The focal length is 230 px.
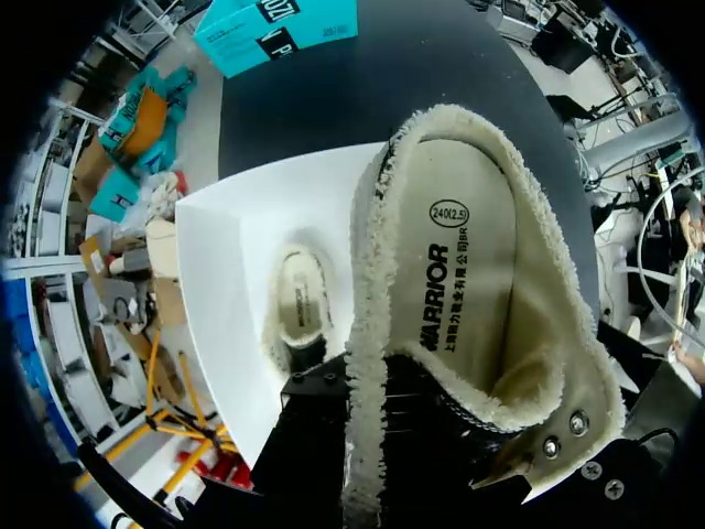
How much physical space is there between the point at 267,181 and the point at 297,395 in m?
0.196

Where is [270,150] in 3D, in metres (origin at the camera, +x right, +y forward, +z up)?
(-0.136, 0.305, 0.185)

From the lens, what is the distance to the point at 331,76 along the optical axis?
0.296 metres

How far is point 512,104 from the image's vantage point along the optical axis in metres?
0.297

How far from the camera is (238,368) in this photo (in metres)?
0.273

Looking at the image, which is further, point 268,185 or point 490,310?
point 268,185

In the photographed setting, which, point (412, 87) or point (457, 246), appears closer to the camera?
point (457, 246)

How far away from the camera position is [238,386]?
26.1 cm

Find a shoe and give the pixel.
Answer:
(301,315)

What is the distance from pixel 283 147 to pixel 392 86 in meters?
0.209

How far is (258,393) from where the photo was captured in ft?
0.983

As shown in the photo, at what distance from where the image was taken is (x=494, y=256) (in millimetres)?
113

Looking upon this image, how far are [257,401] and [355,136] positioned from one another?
427mm

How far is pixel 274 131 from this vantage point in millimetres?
303

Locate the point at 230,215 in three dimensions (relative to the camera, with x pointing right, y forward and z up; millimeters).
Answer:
(-178, 282, 77)

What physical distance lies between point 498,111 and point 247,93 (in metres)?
0.463

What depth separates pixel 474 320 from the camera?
4.38 inches

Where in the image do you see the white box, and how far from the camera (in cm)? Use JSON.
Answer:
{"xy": [219, 288], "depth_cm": 27.1}

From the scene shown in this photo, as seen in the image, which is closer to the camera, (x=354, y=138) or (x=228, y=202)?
(x=228, y=202)
